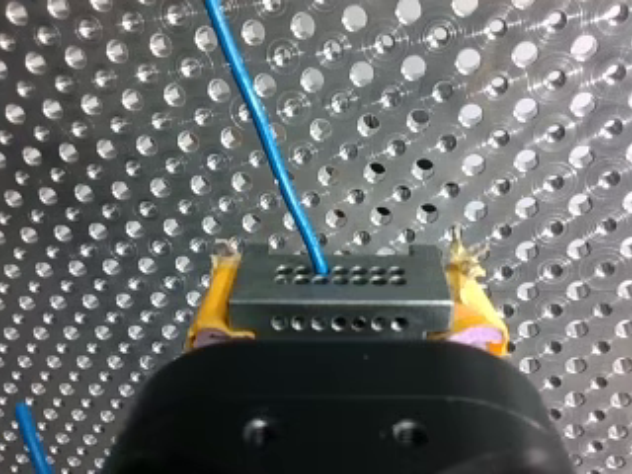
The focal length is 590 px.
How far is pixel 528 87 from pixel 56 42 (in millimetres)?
192

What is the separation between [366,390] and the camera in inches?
3.05

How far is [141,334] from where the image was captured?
0.323 m

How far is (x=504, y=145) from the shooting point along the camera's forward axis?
0.751 ft

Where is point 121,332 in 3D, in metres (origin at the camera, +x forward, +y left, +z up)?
(0.323, 0.105, -0.052)

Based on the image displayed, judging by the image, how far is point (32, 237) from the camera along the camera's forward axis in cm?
30.9

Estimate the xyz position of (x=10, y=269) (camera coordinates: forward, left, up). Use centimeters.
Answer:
(32.4, 16.3, -1.7)

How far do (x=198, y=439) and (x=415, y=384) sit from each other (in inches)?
1.12

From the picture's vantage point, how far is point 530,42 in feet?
0.689

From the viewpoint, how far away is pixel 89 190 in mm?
288

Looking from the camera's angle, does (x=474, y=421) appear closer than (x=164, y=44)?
Yes

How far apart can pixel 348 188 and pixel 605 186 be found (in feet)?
0.334

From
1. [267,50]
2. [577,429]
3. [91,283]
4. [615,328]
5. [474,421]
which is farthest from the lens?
[91,283]

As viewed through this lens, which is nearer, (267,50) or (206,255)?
(267,50)

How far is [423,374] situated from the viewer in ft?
0.261

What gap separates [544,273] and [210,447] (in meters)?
0.211

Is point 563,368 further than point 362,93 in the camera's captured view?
Yes

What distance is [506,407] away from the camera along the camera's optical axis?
7.5 cm

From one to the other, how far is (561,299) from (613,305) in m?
0.021

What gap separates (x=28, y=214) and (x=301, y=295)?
233 millimetres

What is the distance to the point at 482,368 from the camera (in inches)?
3.20

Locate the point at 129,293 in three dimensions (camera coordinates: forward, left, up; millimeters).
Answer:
(308, 96, -29)

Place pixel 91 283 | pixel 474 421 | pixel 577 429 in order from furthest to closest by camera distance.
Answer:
pixel 91 283
pixel 577 429
pixel 474 421
